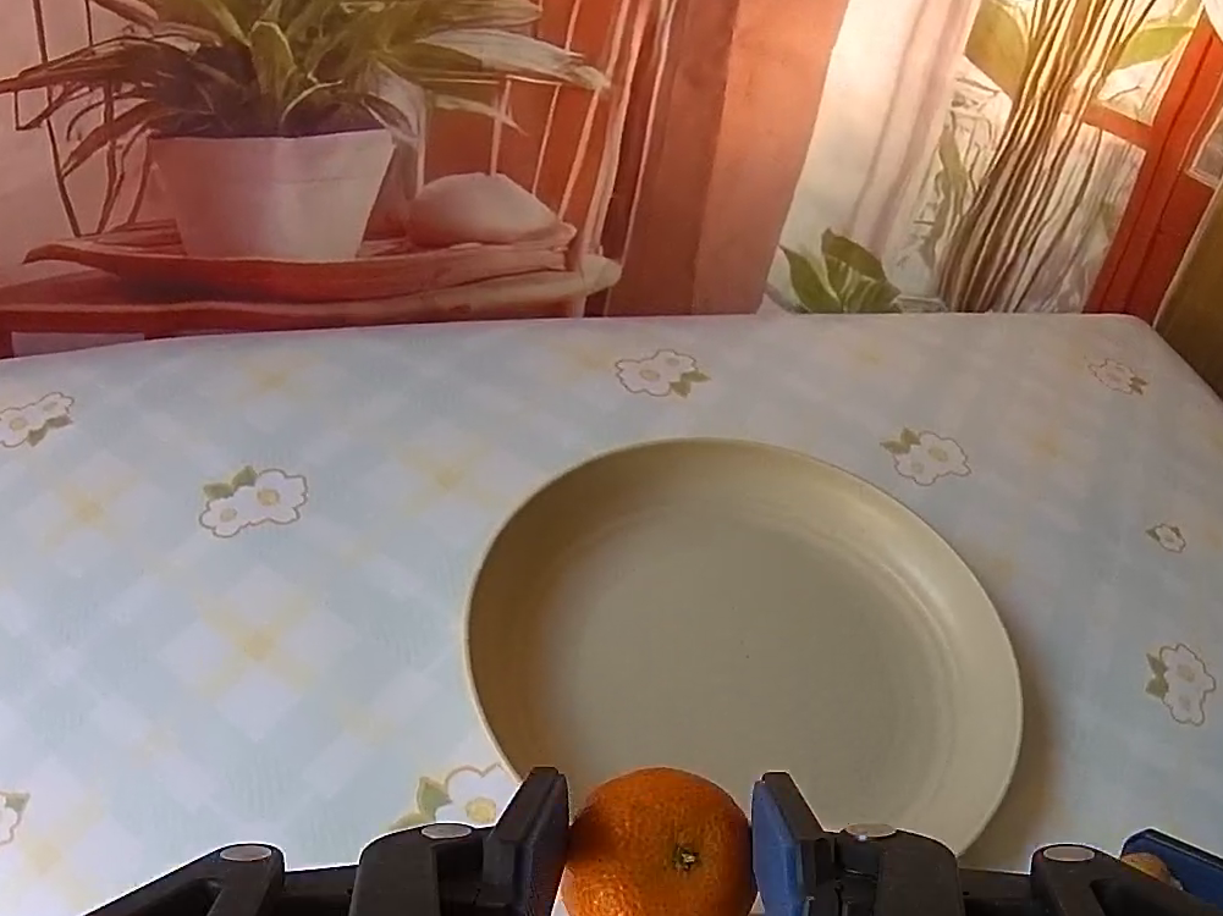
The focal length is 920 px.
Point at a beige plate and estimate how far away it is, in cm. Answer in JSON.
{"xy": [722, 611], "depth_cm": 34.1}
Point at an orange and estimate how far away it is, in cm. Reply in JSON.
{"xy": [661, 848], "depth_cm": 14.7}
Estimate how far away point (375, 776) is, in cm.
28.0
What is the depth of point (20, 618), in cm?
28.7
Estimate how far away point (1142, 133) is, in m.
0.559
